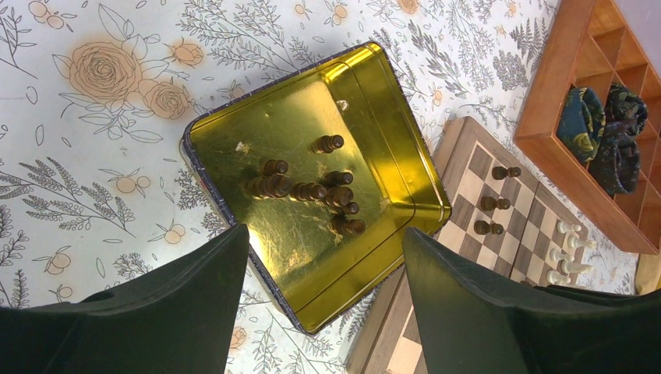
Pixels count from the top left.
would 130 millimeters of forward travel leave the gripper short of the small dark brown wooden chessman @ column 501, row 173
yes
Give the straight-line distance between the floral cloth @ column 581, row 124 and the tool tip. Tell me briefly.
Approximately 385 millimeters.
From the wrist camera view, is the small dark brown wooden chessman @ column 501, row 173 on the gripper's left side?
no
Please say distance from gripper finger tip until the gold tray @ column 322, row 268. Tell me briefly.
approx 151 millimeters
